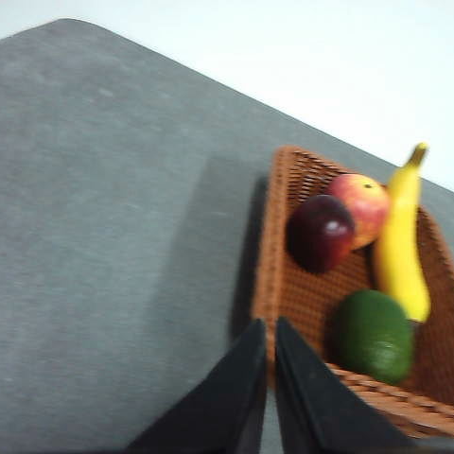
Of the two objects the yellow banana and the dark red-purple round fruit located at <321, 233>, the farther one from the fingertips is the yellow banana.
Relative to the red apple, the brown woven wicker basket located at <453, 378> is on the right in the image.
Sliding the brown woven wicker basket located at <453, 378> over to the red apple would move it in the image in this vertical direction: up.
